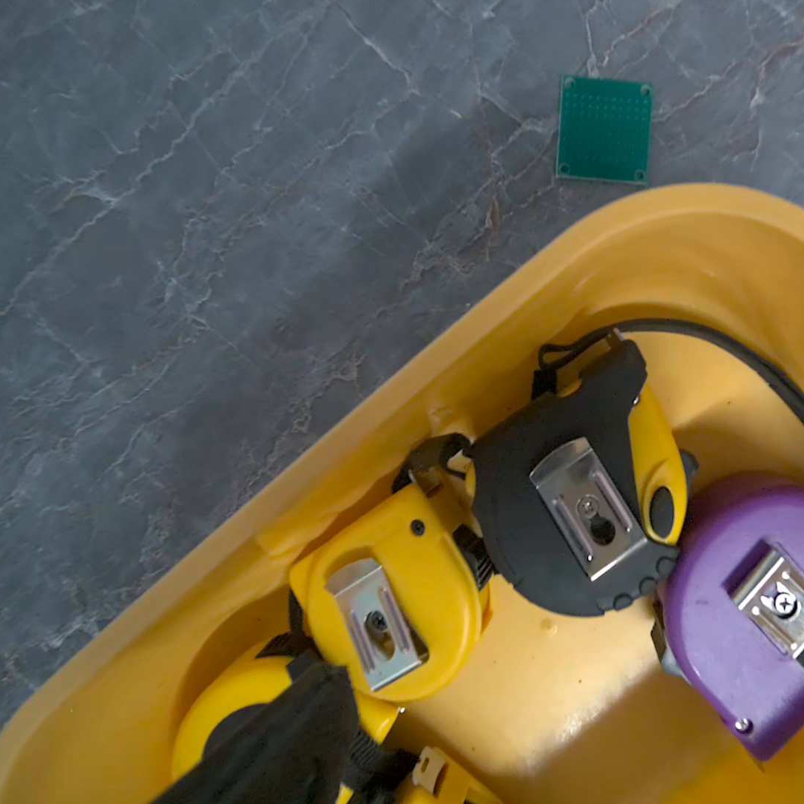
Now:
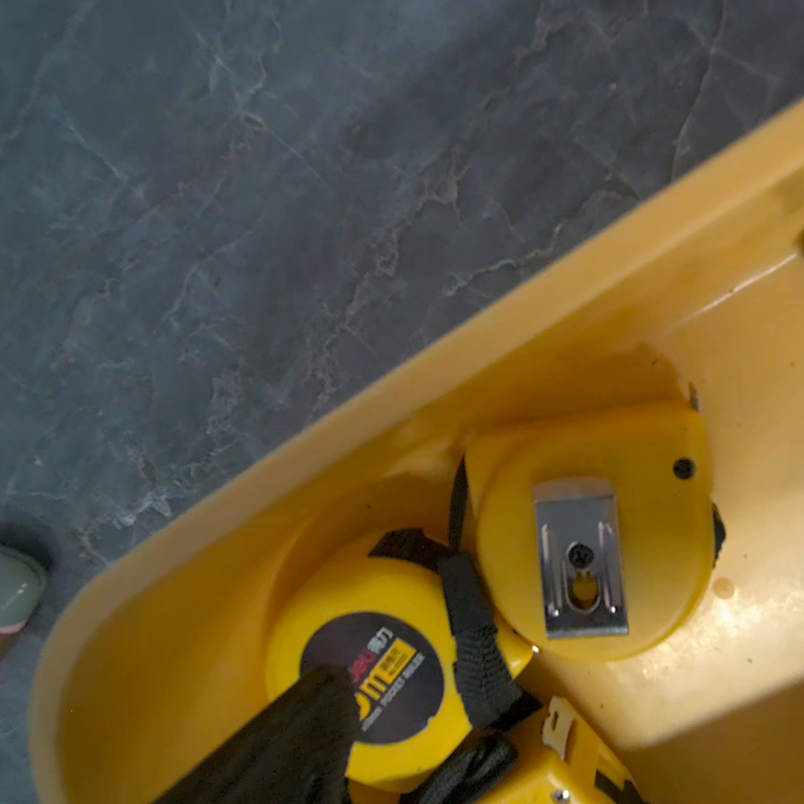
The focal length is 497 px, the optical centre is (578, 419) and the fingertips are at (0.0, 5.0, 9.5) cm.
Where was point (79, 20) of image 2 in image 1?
[60, 250]
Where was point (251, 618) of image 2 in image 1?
[158, 724]
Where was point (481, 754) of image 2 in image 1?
out of view
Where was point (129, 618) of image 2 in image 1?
[52, 732]
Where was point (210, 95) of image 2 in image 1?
[165, 303]
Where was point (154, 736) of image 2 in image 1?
out of view
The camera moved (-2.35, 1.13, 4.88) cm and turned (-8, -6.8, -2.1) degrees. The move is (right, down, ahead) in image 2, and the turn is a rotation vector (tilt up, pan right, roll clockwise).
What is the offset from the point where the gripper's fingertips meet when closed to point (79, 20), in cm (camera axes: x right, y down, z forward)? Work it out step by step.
Same point in image 1: (60, 250)
Lens distortion: small
Corrected for the turn = (60, 250) rotated by (8, 6.8, 2.1) degrees = (152, 174)
Disparity in y = 174 - 20 = 154 px
Pixels from centre = 174 - 419 = -245 px
Depth = (focal length * move down - pixels from centre * move ahead) / disparity = (497 * 1.13 - (-245) * 4.88) / 154 = (561.61 - (-1195.6)) / 154 = 1757.21 / 154 = 11.4 cm
Right of the camera ≈ -11.5 cm
Down from the camera ≈ -8.6 cm
Offset = (right, down, depth) - fingertips = (-11.5, -8.6, 11.4) - (0.0, 5.0, 9.5) = (-11.5, -13.6, 1.9) cm
Would the fingertips close on that exact spot? no
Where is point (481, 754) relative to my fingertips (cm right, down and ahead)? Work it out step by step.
Same point in image 1: out of view, so can't triangulate
Estimated depth ≈ 12.2 cm
Right of the camera ≈ -2.4 cm
Down from the camera ≈ 7.7 cm
Offset = (right, down, depth) - fingertips = (-2.4, 7.7, 12.2) - (0.0, 5.0, 9.5) = (-2.4, 2.7, 2.7) cm
Would the fingertips close on that exact spot? no
